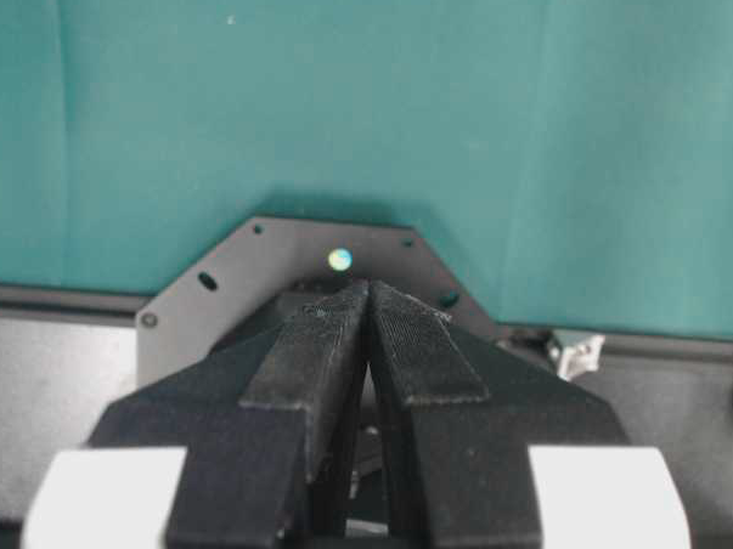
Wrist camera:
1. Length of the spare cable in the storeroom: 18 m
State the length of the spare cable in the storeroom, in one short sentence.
The spare cable is 18 m long.
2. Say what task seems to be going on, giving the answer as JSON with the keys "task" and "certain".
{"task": "unclear; a gripper is held with its fingertips close together over a flat dark plate with holes", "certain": false}
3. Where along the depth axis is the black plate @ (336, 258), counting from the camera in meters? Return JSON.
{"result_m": 0.42}
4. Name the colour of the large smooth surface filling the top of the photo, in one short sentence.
The surface is teal green.
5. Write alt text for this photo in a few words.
Gripper fingertips above a dark angular plate
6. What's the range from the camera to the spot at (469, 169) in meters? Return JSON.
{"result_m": 0.42}
